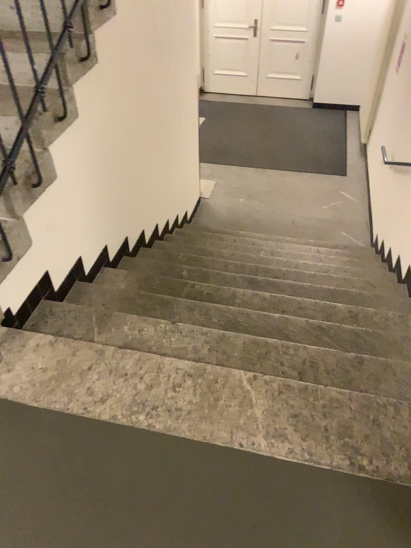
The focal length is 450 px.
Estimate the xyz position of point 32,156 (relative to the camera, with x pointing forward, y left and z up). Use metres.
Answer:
(1.91, 0.73, 0.47)

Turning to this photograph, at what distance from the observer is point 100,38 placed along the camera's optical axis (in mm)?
2289

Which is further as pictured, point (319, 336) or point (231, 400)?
point (319, 336)

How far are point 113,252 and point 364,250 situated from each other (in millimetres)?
2464

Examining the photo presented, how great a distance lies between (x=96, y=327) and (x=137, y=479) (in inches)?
31.5

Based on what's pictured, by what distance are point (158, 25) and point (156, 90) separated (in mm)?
415

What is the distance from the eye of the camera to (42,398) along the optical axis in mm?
1571

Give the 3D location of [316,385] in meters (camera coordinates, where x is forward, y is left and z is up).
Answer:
(1.61, -0.40, -0.42)

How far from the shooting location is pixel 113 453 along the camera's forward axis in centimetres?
143

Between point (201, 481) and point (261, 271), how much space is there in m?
1.94

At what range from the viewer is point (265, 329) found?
7.18 ft

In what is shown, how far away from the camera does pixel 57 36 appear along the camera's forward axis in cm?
187

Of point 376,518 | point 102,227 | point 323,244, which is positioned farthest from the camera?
point 323,244

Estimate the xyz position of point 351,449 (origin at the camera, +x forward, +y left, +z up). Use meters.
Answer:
(1.43, -0.46, -0.57)

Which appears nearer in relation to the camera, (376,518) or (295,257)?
(376,518)

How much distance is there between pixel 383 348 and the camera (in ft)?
6.82

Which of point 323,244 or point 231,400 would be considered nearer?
point 231,400

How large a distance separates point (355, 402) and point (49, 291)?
57.4 inches

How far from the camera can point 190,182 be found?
4.95m

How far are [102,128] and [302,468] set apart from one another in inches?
79.2

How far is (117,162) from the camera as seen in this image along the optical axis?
111 inches

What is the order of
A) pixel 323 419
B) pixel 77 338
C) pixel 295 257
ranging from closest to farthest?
1. pixel 323 419
2. pixel 77 338
3. pixel 295 257

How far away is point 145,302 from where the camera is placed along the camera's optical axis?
93.3 inches
